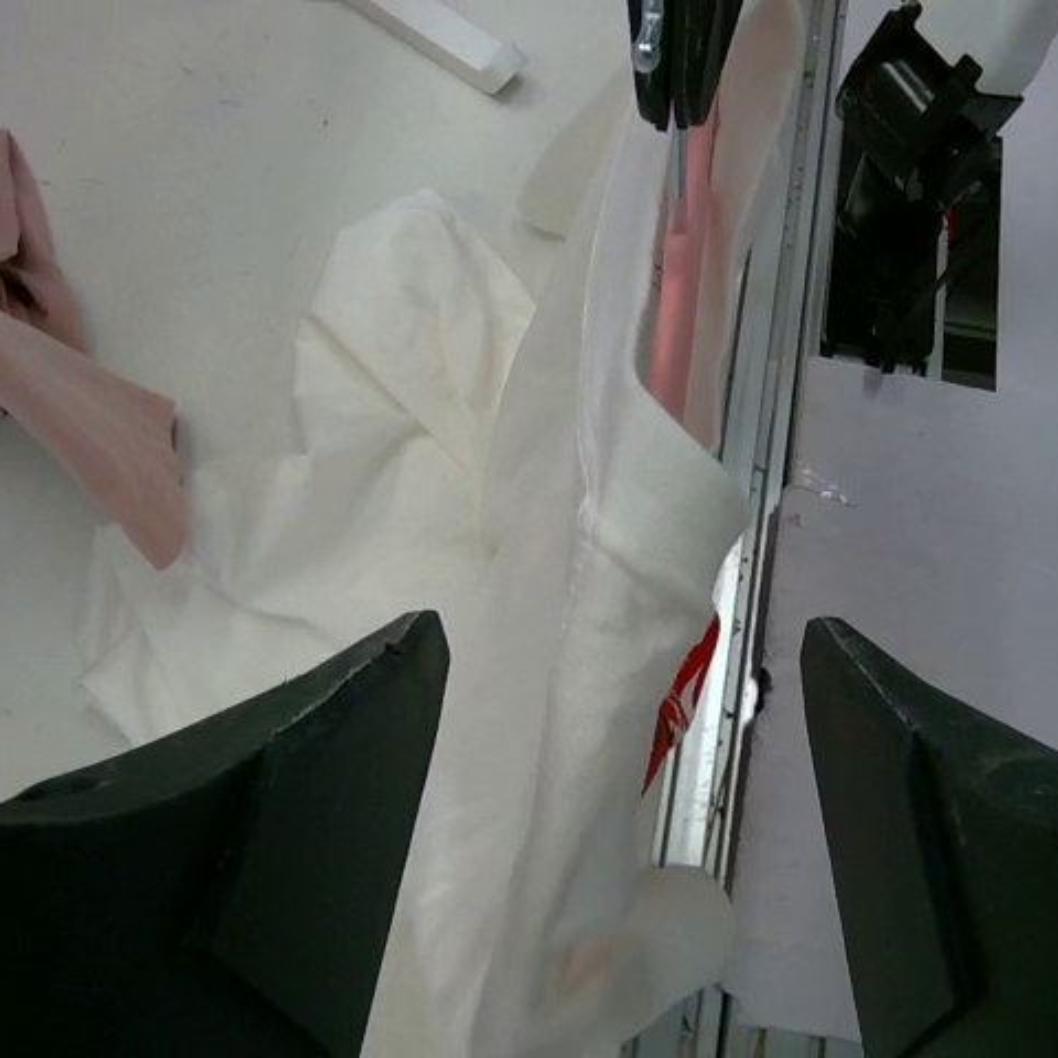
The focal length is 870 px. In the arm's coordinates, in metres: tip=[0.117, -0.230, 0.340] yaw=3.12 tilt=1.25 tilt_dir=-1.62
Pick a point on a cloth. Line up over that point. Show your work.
Cloth: at (591, 664)
Spot straight below the gripper: (618, 660)
Offset right in the picture ≈ -0.006 m
Offset up in the picture ≈ 0.000 m
Picture right, in the arm's axes = (cos(yaw), sin(yaw)) = (cos(3.12), sin(3.12)) = (-1.000, 0.022)
Picture up, in the arm's axes = (-sin(yaw), cos(yaw)) = (-0.022, -1.000)
Move = offset right × picture right + offset up × picture up = -0.006 × (-1.000, 0.022) + 0.000 × (-0.022, -1.000) = (0.006, 0.000) m
Goal = tip + move = (0.117, -0.230) + (0.006, 0.000) = (0.123, -0.230) m
Length of the move = √(0.006² + 0.000²) = 0.006 m
Lined up before the move (within 0.02 m)? 0.006 < 0.02, so yes
